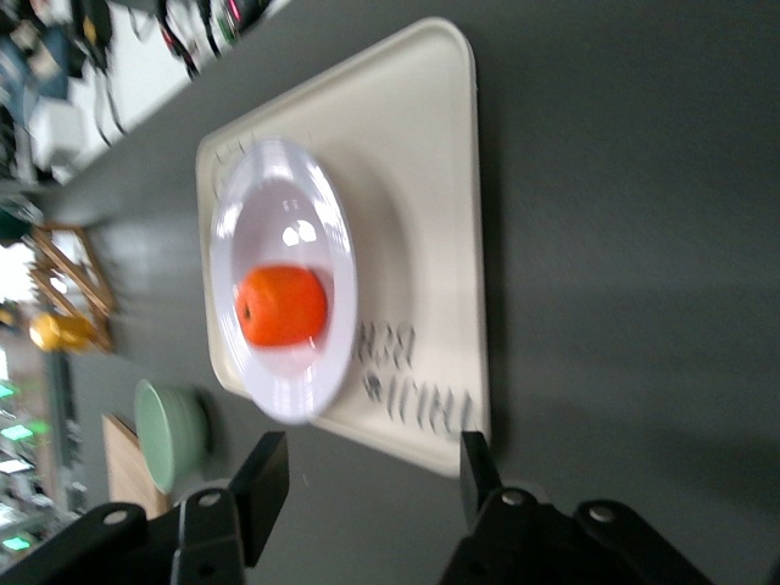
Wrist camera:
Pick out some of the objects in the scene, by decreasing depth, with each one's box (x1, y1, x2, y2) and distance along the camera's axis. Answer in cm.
- wooden rack: [29, 223, 116, 352], 93.9 cm
- yellow cup: [30, 313, 95, 351], 87.0 cm
- wooden board: [102, 416, 169, 519], 85.8 cm
- green bowl: [135, 380, 207, 494], 54.6 cm
- white oval plate: [210, 138, 357, 424], 41.6 cm
- orange fruit: [235, 266, 327, 347], 33.9 cm
- beige tray: [197, 18, 490, 475], 30.8 cm

